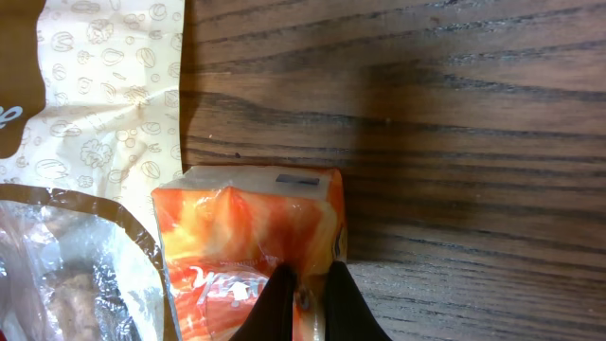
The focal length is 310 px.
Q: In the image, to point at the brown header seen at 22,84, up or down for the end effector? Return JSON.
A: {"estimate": "up"}
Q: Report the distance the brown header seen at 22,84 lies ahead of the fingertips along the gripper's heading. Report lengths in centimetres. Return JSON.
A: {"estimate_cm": 2.7}
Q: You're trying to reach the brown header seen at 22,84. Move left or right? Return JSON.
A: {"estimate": "left"}
